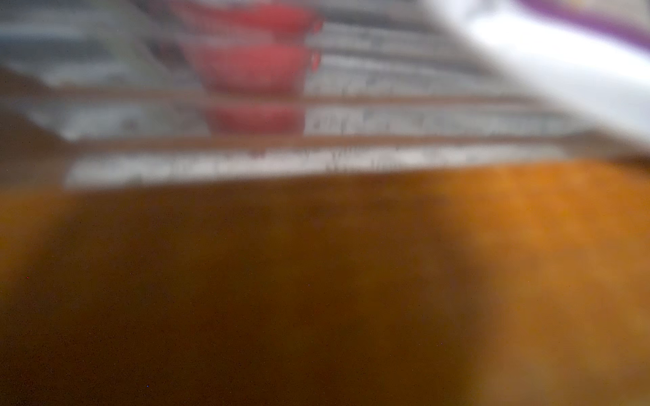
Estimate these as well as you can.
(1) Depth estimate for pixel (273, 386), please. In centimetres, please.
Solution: Maybe 7.0cm.
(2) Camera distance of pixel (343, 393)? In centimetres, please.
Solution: It's roughly 6.9cm from the lens.
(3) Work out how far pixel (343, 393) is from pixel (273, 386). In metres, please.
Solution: It's about 0.022m.
